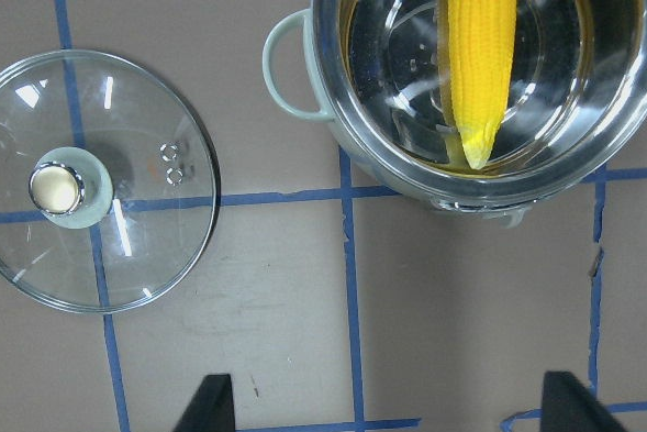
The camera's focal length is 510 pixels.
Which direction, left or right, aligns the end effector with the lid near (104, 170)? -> For the lid near (104, 170), it's left.
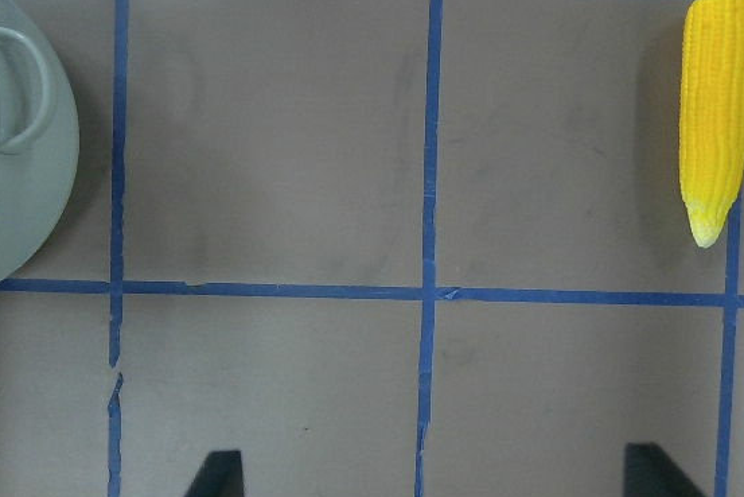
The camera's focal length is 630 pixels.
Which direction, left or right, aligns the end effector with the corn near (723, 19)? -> For the corn near (723, 19), it's right.
